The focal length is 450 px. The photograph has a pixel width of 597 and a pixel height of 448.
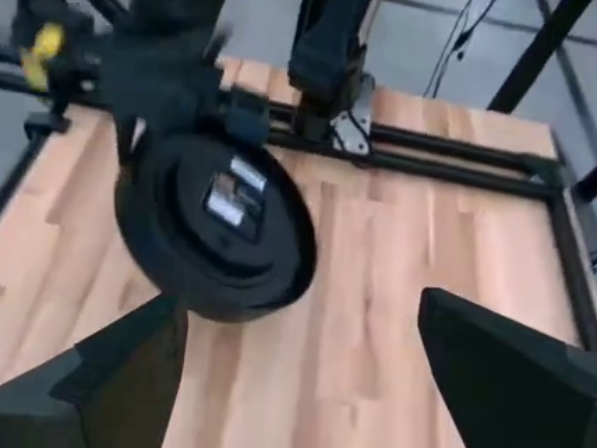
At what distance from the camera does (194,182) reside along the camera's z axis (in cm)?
37.4

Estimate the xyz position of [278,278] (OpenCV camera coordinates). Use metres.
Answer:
(-0.019, 0.049, 0.404)

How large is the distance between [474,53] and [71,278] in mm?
2453

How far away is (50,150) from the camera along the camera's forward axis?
59.2cm

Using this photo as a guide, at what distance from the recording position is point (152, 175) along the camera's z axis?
35.0 cm

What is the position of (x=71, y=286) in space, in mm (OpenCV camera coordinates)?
(-255, 71, 488)

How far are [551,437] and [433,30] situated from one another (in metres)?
2.698

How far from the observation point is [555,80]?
234.6cm

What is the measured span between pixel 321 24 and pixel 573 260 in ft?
1.489

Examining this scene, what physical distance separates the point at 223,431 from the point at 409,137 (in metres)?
0.493

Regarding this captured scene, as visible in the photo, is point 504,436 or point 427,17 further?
point 427,17

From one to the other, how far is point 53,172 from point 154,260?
1.054 ft

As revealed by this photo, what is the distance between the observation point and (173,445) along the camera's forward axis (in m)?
0.418

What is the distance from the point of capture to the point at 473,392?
87mm

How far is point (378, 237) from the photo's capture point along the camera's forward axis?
1.993ft

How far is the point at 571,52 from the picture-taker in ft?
8.283

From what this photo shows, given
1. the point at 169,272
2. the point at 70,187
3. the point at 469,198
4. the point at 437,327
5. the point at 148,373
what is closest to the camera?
the point at 148,373

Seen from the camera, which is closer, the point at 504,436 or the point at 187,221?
the point at 504,436

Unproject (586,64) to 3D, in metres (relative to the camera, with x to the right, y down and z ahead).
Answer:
(1.496, -0.828, 2.476)

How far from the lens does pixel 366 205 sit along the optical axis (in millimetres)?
635

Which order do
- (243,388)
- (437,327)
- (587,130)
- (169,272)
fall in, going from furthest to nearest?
1. (587,130)
2. (243,388)
3. (169,272)
4. (437,327)

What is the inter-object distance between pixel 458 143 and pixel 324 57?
0.267m

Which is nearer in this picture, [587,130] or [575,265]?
[575,265]
